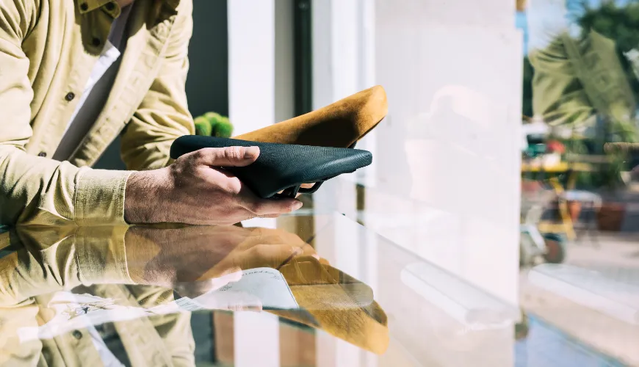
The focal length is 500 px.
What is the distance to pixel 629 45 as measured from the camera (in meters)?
2.23

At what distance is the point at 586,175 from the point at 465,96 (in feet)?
3.08

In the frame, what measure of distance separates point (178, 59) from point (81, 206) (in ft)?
1.77

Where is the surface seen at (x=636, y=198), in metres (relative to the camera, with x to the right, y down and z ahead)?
(1.82, 0.09, 2.88)

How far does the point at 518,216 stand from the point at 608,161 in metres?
0.52

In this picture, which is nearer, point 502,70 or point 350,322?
point 350,322

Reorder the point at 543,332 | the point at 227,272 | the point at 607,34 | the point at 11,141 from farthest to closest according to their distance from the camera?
1. the point at 607,34
2. the point at 11,141
3. the point at 227,272
4. the point at 543,332

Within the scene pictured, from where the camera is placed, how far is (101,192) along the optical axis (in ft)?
1.73

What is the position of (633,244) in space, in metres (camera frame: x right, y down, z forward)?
(2.01, 0.39, 3.21)

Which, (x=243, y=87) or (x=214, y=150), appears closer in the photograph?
(x=214, y=150)

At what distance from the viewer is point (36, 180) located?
20.7 inches

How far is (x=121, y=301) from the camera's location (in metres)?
0.26

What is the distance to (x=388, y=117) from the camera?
2.70 metres

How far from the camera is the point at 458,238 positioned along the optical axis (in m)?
2.84

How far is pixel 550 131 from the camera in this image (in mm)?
2748

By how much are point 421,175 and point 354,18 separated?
0.92 m

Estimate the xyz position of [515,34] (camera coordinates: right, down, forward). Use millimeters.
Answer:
(920, -699, 2361)

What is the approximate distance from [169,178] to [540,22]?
2.39 meters

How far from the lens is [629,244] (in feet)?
10.6

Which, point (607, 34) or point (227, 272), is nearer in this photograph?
point (227, 272)

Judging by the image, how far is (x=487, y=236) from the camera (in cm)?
329

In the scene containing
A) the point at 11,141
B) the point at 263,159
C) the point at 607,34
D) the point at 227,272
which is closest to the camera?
the point at 227,272

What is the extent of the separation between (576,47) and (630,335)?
2.65 metres
